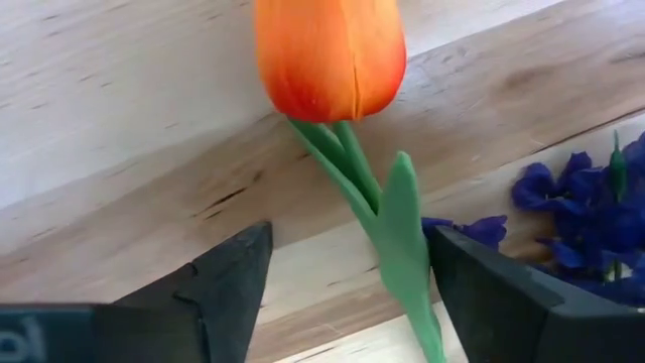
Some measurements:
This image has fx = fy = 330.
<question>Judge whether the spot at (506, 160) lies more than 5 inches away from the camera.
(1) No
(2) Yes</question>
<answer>1</answer>
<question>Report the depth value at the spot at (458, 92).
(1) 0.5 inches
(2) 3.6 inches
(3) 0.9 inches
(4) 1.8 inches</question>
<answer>2</answer>
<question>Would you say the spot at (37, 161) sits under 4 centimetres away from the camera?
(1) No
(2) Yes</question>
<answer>1</answer>
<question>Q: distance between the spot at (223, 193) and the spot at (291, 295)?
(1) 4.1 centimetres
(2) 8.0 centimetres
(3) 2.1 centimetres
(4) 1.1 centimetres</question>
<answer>1</answer>
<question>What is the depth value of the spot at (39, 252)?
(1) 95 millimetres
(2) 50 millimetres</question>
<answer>1</answer>
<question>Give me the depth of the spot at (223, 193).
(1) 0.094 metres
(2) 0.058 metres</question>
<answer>1</answer>
